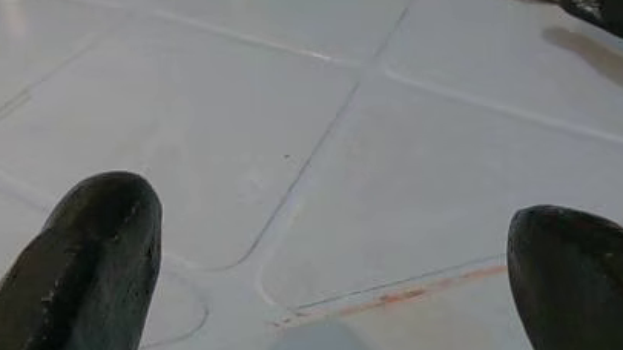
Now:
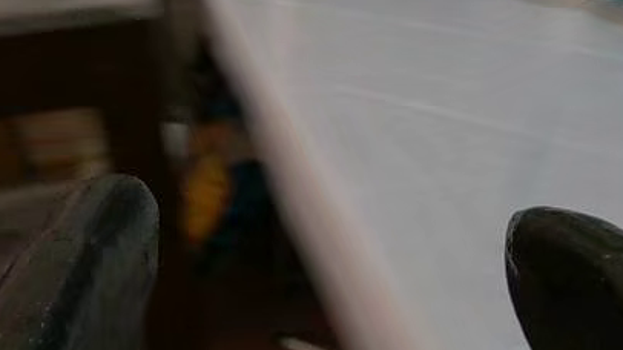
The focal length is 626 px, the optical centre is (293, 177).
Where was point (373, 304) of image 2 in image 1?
out of view
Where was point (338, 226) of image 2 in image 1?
out of view
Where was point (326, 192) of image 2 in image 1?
out of view
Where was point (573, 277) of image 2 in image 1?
on the gripper
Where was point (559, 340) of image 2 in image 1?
on the gripper
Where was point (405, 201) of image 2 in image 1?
out of view
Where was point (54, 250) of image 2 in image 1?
on the gripper
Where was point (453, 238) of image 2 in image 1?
out of view
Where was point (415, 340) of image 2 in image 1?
out of view
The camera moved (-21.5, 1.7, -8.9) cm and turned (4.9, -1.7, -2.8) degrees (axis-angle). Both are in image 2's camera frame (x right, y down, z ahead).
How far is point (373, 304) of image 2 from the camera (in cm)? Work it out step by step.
Match in image 1: out of view, so can't triangulate
Estimated depth ~ 21.9 cm
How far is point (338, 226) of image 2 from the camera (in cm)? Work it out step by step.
Match in image 1: out of view, so can't triangulate
Estimated depth ~ 25.2 cm
